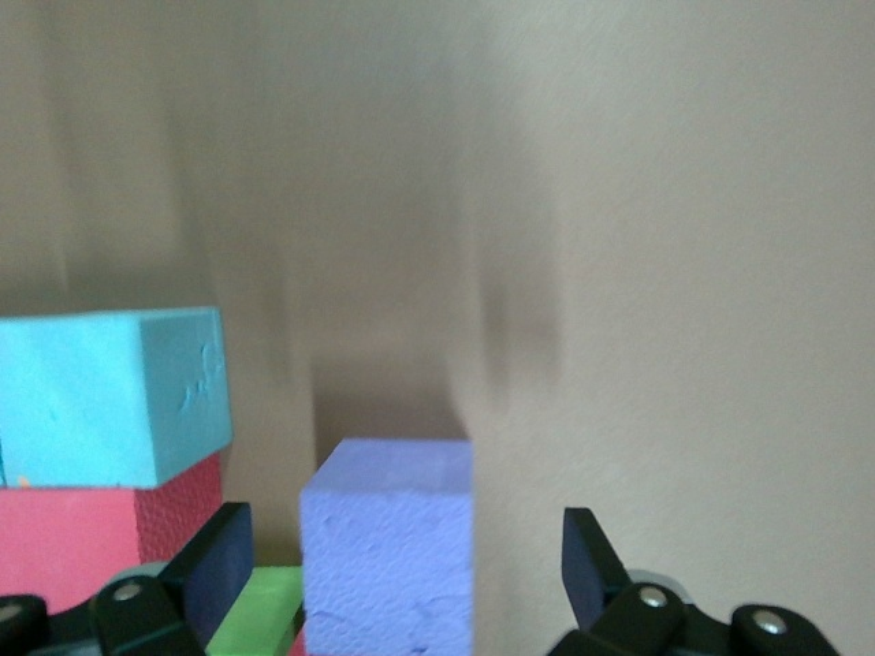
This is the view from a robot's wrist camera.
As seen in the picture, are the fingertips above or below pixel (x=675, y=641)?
Above
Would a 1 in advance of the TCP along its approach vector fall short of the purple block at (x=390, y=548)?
No
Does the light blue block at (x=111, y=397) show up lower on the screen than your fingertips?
No
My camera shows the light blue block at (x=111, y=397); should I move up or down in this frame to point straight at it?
Up
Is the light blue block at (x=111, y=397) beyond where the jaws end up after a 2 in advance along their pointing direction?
No
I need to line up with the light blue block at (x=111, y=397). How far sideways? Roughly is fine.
Left by 4 in
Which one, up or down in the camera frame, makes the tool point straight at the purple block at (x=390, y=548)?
Down
